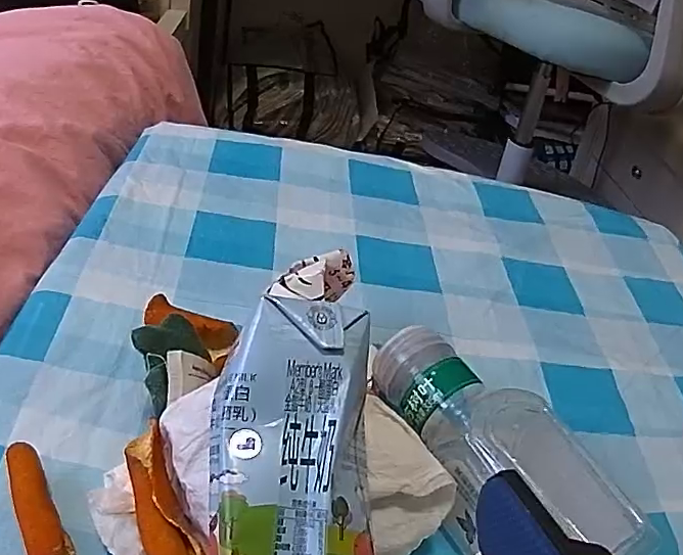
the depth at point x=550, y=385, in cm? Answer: Approx. 36.1 cm.
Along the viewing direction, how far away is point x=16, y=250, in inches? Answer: Approx. 13.5 in.
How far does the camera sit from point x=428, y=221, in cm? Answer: Approx. 48.2 cm.
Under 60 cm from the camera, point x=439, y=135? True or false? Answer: False.
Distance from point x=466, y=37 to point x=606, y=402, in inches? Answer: Approx. 54.4 in.
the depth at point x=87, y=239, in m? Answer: Approx. 0.372 m.
